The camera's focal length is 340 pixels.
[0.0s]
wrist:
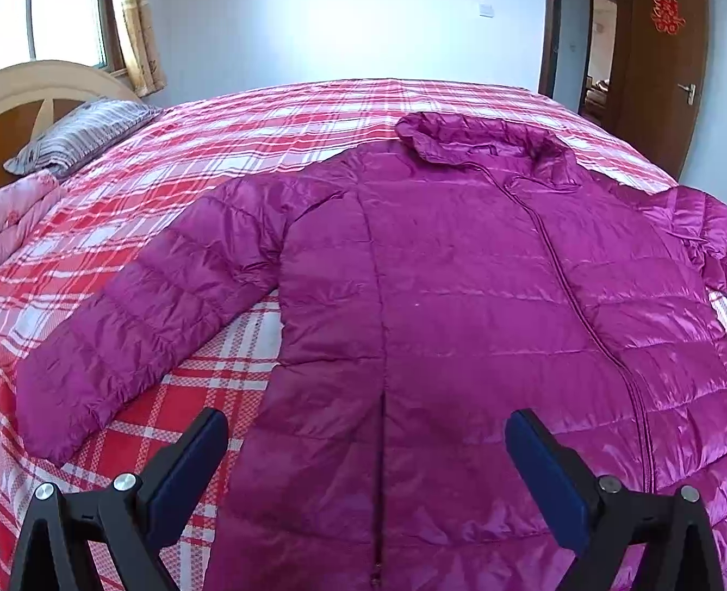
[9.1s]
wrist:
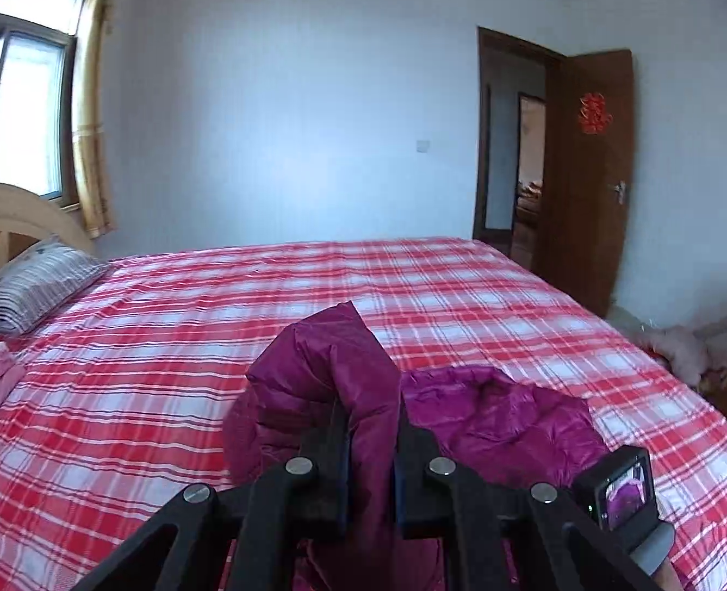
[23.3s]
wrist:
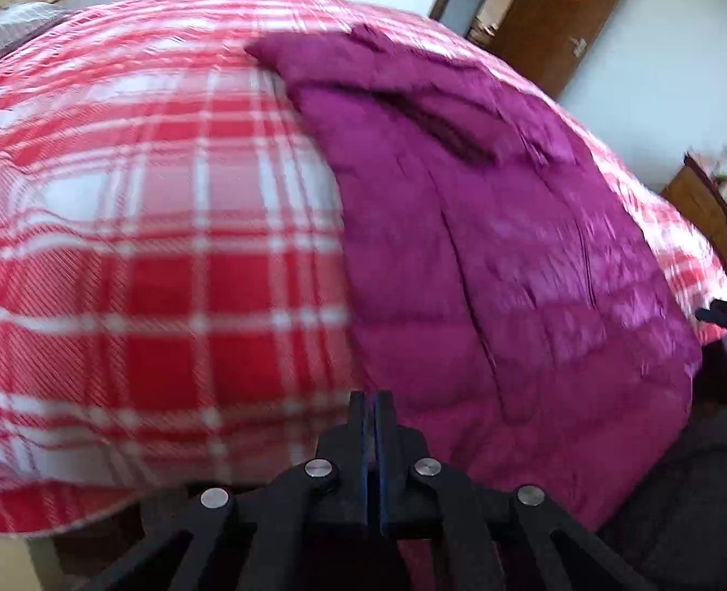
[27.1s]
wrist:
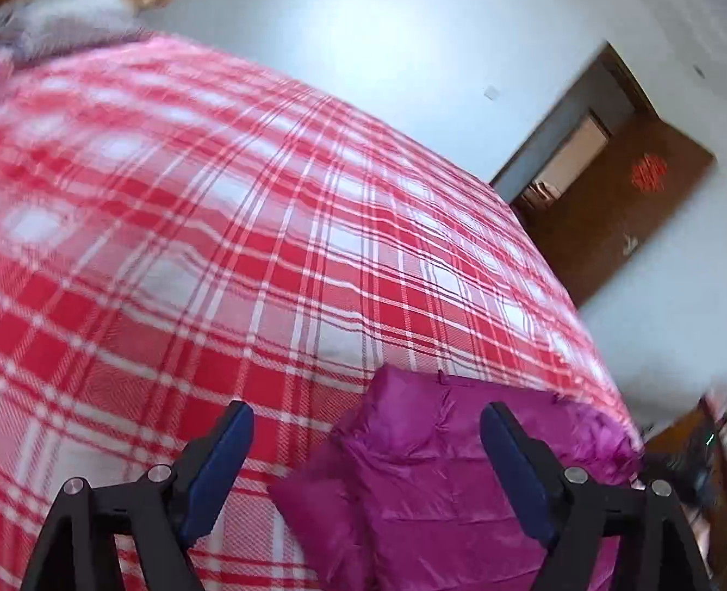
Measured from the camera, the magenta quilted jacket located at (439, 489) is 0.218 m away.
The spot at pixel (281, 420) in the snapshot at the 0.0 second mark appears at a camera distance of 0.159 m.
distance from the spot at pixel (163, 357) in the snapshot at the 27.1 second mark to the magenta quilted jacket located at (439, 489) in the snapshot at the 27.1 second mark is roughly 0.224 m
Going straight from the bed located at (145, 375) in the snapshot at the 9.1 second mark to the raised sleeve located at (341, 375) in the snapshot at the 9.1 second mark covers 0.589 m.
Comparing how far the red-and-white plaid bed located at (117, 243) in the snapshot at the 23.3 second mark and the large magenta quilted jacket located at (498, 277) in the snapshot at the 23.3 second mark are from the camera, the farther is the large magenta quilted jacket.
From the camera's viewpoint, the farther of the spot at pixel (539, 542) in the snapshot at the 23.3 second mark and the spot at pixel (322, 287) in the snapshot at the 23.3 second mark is the spot at pixel (322, 287) in the snapshot at the 23.3 second mark.
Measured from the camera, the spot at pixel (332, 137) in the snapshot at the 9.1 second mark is 2.013 m away.
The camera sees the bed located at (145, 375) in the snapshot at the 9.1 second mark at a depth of 0.520 m.
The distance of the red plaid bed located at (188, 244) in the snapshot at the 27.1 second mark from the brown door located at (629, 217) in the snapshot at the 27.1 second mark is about 2.734 m.
